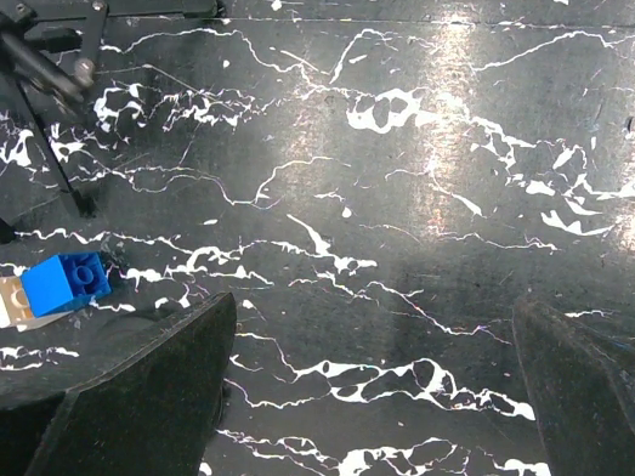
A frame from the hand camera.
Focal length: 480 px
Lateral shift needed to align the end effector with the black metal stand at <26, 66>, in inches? Just about 8.1 inches to the left.
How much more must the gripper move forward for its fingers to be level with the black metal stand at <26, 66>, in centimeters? I'd say 17.5 centimeters.
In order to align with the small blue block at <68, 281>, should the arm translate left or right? From what I can see, left.
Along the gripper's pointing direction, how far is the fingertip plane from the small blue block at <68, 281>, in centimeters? 10.2 centimeters.
